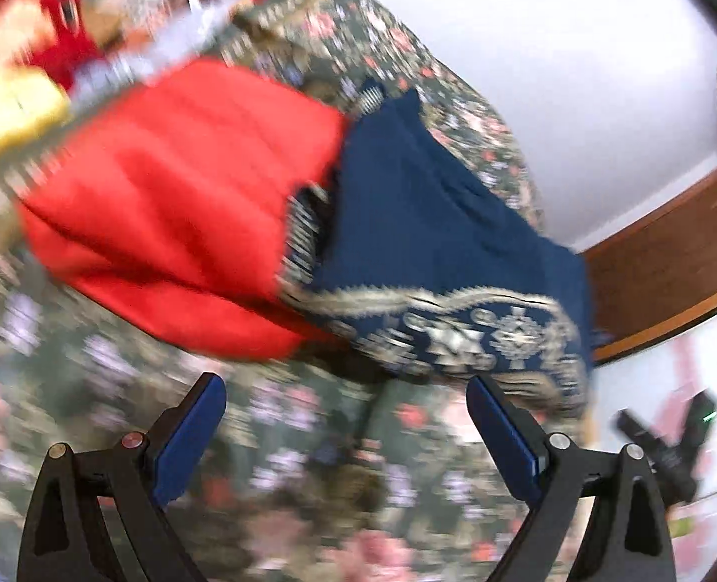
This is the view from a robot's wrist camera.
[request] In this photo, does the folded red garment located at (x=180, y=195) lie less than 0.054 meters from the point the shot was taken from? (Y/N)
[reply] N.
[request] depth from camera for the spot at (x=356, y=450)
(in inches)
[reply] 6.7 inches.
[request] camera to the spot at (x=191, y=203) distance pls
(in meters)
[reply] 0.118 meters.
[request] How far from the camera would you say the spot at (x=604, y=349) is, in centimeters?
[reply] 100.4 centimeters.
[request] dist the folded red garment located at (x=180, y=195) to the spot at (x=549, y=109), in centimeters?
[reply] 165.5 centimeters.
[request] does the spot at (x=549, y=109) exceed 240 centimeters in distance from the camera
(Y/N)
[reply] N.
